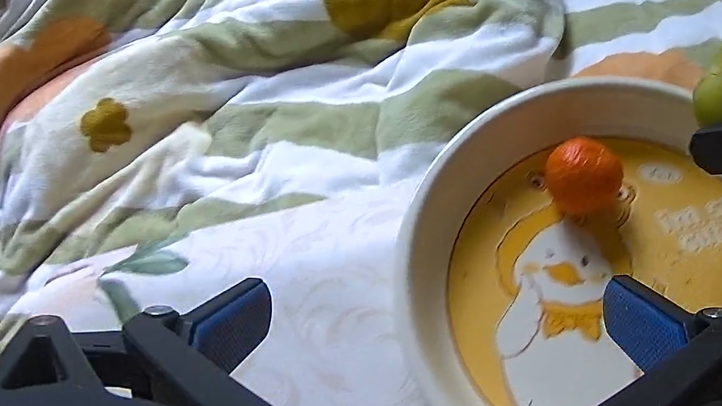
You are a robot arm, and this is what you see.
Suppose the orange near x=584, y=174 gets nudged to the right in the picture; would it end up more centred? no
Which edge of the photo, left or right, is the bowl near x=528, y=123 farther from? left
